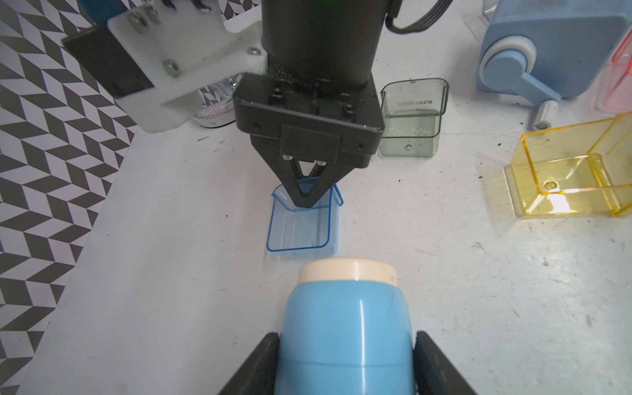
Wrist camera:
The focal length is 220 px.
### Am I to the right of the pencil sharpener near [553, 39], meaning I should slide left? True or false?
false

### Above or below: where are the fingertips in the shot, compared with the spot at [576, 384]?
above

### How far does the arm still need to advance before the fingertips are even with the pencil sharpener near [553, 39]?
4.7 inches

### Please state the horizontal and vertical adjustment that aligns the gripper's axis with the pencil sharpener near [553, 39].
5.8 inches to the right / 4.6 inches up

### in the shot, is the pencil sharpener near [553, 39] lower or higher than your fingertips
higher

